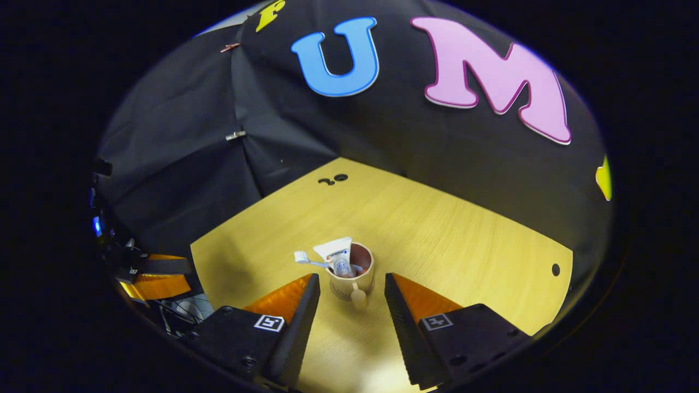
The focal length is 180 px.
the point at [349, 176] camera distance: 677 mm
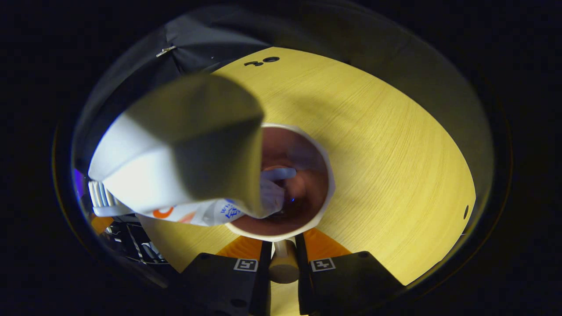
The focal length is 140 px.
the point at [255, 245] camera distance: 88 mm
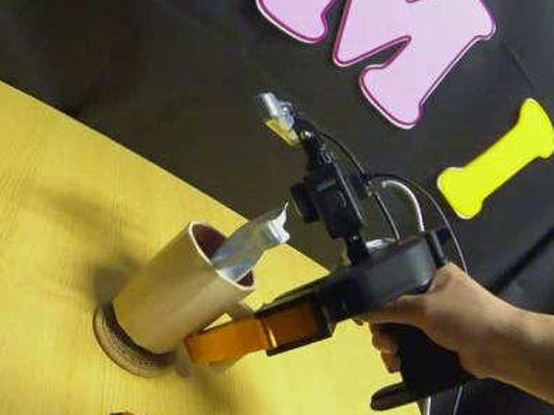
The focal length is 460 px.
the white toothpaste tube seen at [254, 238] camera distance: 322 mm
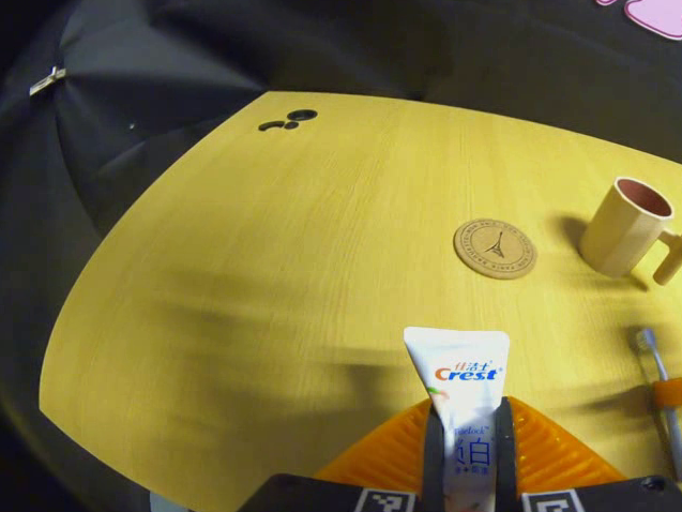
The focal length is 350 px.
the toothbrush seen at [678, 443] camera distance: 139 mm
